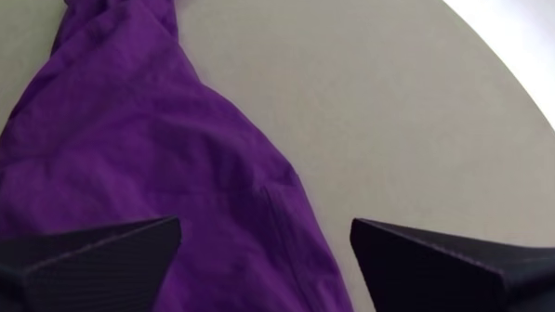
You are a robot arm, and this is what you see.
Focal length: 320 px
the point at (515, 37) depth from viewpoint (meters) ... 0.32
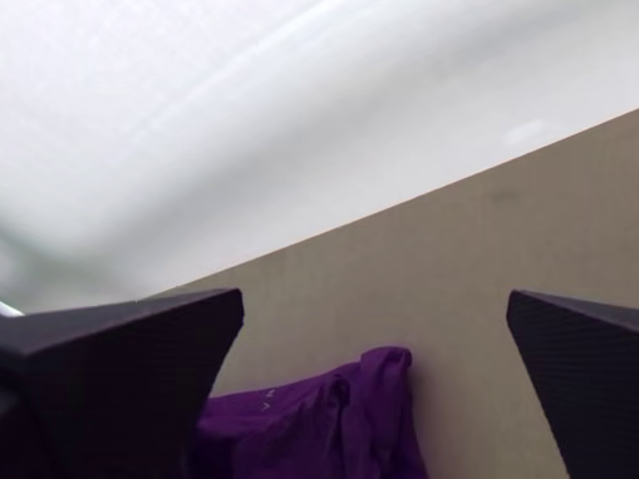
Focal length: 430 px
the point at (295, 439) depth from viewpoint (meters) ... 0.39
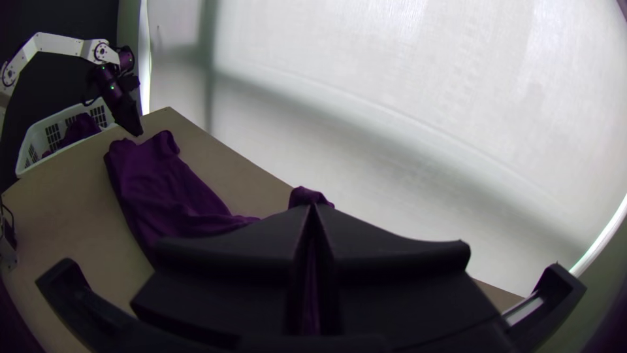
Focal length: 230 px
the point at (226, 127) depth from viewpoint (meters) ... 0.63
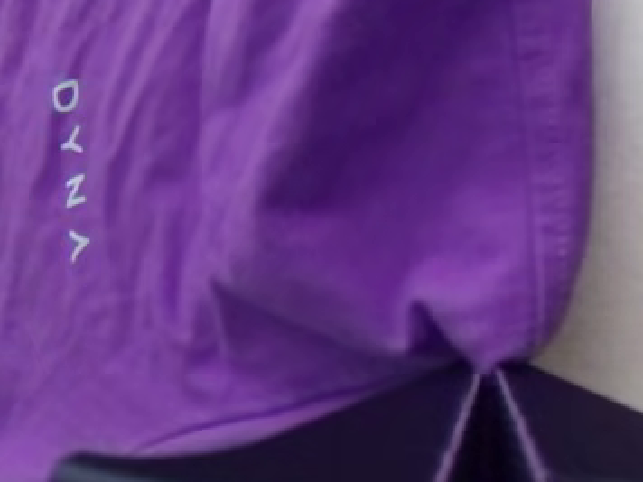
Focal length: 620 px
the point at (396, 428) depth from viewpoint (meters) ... 0.07
